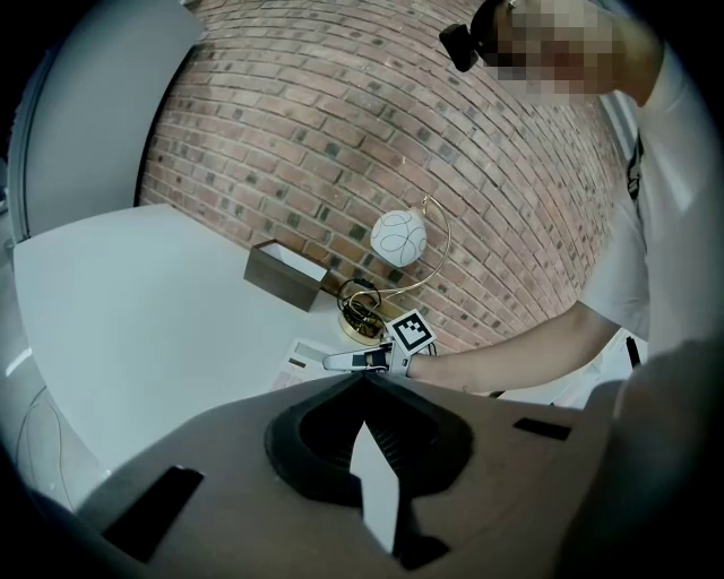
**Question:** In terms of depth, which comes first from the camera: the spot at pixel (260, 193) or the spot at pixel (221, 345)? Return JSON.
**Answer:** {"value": "spot at pixel (221, 345)"}

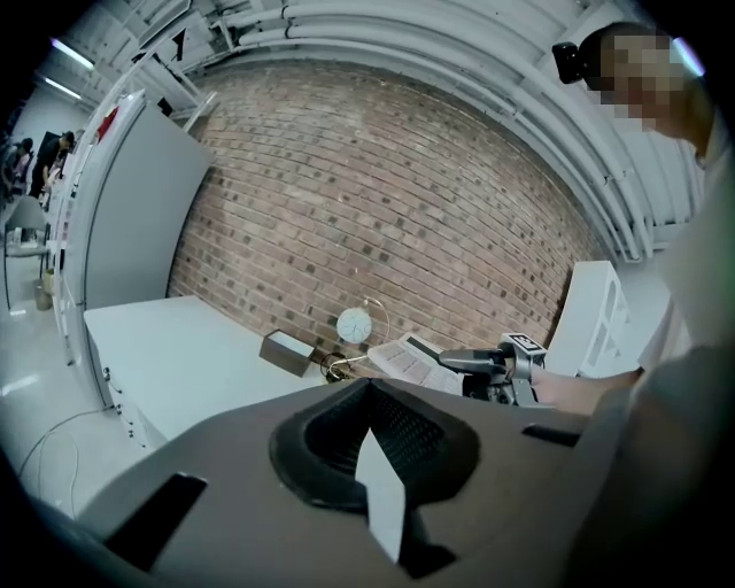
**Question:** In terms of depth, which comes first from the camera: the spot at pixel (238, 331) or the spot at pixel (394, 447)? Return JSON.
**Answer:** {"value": "spot at pixel (394, 447)"}

